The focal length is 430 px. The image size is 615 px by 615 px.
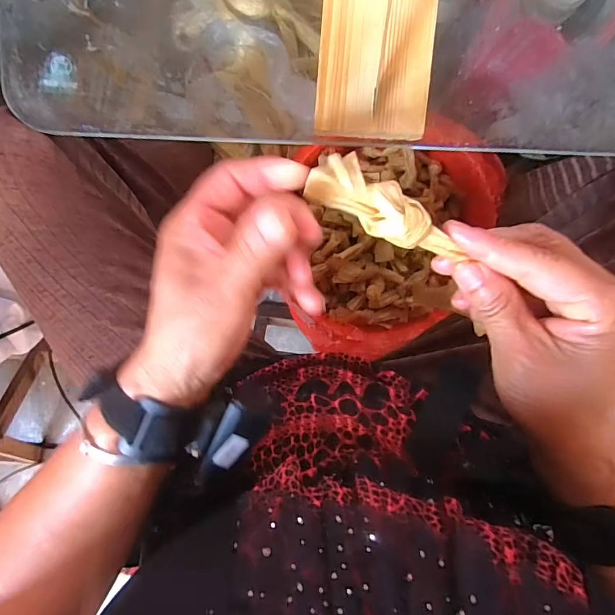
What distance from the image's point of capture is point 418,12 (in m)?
0.28

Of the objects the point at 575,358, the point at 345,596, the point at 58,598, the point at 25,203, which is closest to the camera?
the point at 345,596

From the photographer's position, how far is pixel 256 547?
18.3 centimetres

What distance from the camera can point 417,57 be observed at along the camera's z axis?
0.29 meters

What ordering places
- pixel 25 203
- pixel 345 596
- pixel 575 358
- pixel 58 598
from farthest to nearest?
pixel 25 203
pixel 58 598
pixel 575 358
pixel 345 596

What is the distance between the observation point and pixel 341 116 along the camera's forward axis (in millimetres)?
292

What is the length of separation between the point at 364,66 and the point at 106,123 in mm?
186

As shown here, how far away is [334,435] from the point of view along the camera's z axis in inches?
11.91

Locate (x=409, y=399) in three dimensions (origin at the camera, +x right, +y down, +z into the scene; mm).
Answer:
(84, 78, 368)

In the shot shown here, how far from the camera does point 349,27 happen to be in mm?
285

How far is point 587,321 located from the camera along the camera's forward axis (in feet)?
0.66

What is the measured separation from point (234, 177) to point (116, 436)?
157 millimetres

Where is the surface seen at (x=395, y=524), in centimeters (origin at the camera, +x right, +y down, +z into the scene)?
(4.2, 10.6, 21.2)

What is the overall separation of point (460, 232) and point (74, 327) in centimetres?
29.1

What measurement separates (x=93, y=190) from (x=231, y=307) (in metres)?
0.19

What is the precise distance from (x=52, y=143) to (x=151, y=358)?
198 millimetres

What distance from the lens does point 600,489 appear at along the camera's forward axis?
8.66 inches

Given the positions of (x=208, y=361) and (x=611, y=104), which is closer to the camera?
(x=208, y=361)

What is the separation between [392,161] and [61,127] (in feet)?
1.20

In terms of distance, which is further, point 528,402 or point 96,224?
point 96,224

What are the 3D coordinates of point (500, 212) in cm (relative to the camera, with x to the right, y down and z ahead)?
(21.9, -10.9, 51.0)

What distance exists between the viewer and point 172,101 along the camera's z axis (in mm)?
295
